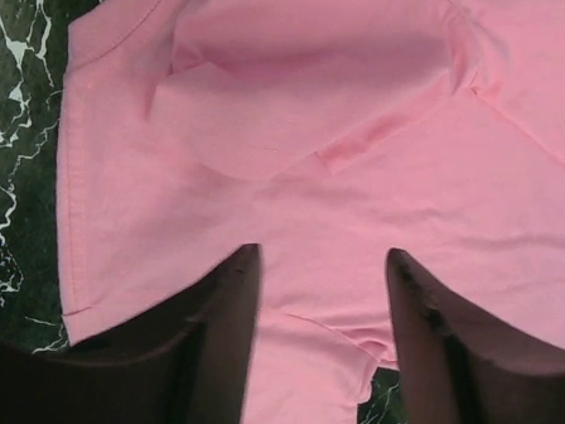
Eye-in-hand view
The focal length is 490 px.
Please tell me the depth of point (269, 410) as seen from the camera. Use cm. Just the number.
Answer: 36.6
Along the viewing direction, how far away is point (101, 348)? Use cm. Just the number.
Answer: 7.5
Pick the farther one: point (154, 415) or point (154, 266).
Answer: point (154, 266)
